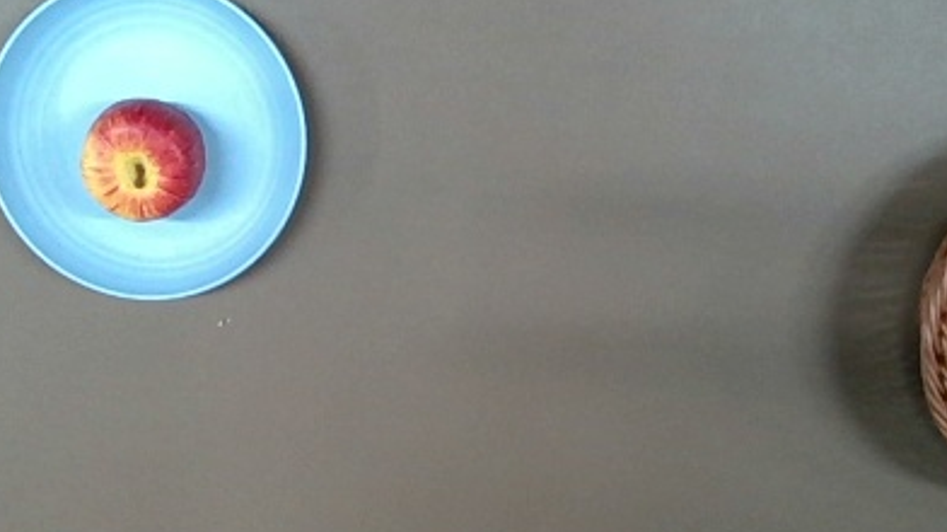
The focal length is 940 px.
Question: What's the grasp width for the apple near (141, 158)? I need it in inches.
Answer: 2.7 in

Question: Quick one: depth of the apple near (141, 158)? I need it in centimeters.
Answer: 53.3 cm

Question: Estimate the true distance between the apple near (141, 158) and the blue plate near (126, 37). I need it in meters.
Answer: 0.093 m

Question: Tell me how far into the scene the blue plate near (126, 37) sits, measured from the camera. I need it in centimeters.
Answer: 57.6 cm

